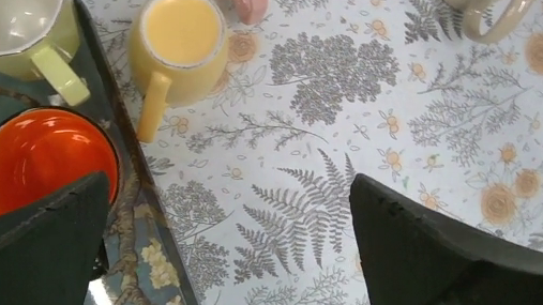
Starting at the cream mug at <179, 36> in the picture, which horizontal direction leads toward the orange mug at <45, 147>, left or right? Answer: left
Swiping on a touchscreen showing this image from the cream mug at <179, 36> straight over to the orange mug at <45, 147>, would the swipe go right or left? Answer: left
